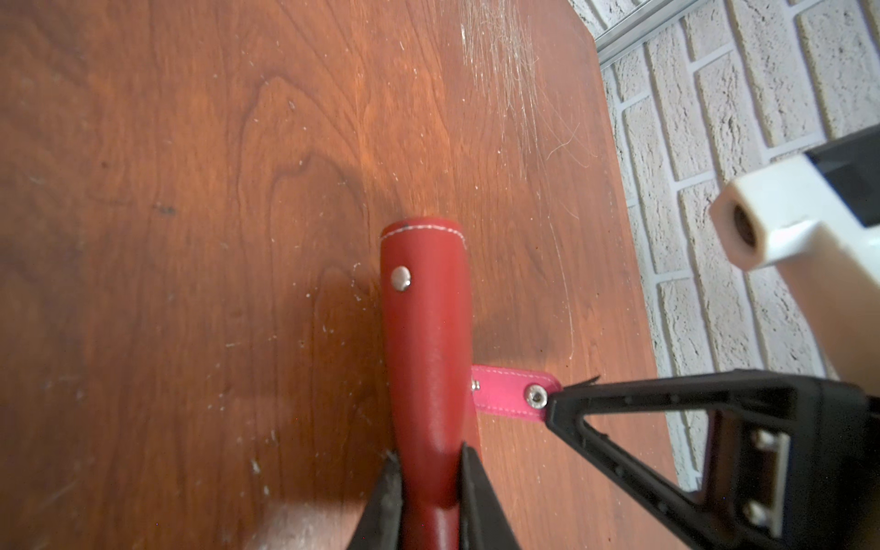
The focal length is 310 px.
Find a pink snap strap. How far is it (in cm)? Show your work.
Location: (504, 394)
Endpoints: (511, 417), (518, 370)
Span in pixels = sqrt((518 - 511)**2 + (417 - 370)**2) = 48 px
Real span ~ 2.1 cm
Depth = focal length * real span / span in pixels = 310 * 2.1 / 48 = 13.6 cm
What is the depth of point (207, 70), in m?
0.11
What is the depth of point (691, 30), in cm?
44.2
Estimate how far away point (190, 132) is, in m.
0.10
